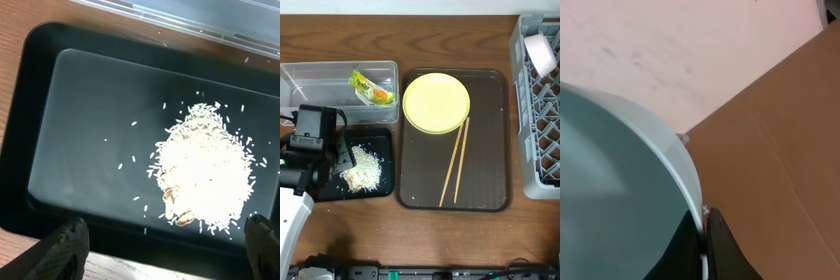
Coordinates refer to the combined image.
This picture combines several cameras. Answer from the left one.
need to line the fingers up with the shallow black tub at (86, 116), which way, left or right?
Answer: left
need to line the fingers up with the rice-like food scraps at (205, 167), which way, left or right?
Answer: right
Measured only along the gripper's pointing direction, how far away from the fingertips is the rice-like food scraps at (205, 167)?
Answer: 14.5 centimetres
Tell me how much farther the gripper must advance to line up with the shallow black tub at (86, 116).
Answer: 16.7 centimetres
